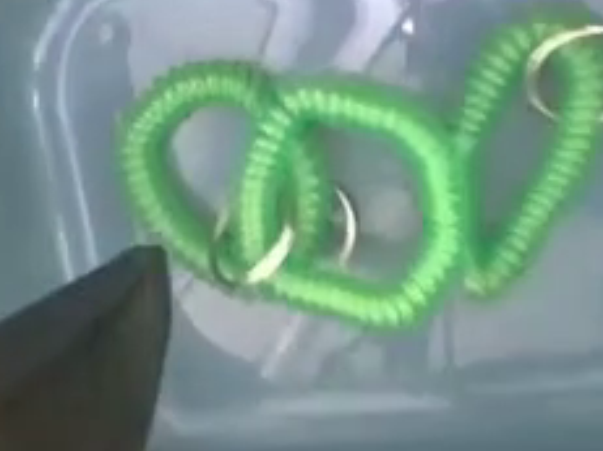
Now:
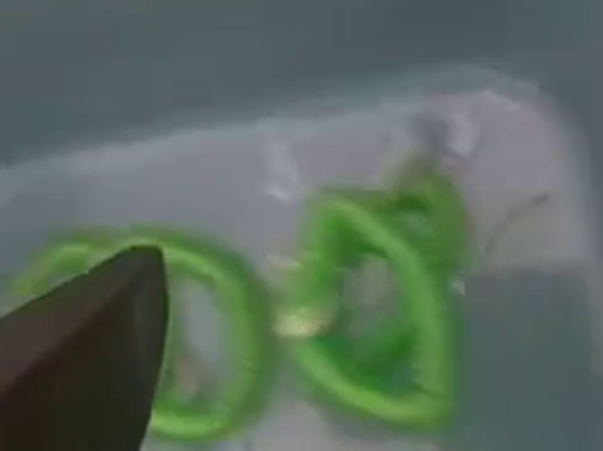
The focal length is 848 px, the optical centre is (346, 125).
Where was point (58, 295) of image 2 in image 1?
on the gripper
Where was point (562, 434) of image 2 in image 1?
out of view
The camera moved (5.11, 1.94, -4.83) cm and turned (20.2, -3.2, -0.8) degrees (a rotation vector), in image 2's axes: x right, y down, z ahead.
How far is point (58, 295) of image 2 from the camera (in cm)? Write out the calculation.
Same point in image 1: it moves with the camera, so can't triangulate
Estimated depth: about 9.0 cm
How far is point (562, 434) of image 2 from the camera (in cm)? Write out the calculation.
Same point in image 1: out of view, so can't triangulate
Estimated depth: about 20.1 cm
